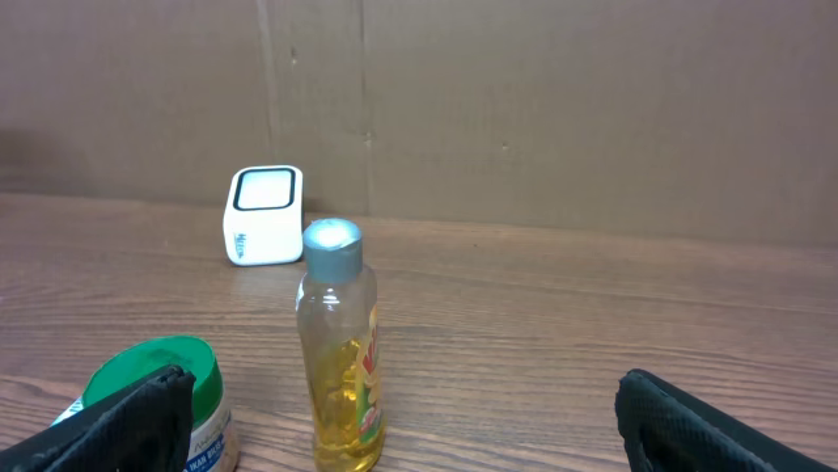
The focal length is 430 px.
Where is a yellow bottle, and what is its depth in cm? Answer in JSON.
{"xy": [335, 295], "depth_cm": 22.5}
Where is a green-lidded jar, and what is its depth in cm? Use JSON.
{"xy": [185, 352], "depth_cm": 25.3}
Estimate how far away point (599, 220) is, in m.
0.602
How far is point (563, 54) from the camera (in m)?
0.524
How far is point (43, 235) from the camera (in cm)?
58.9
